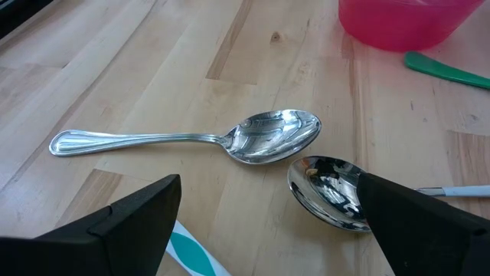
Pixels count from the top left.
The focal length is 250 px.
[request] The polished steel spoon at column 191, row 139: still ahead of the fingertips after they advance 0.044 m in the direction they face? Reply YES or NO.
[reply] YES
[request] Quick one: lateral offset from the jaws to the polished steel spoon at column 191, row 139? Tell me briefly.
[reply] About 0.048 m left.
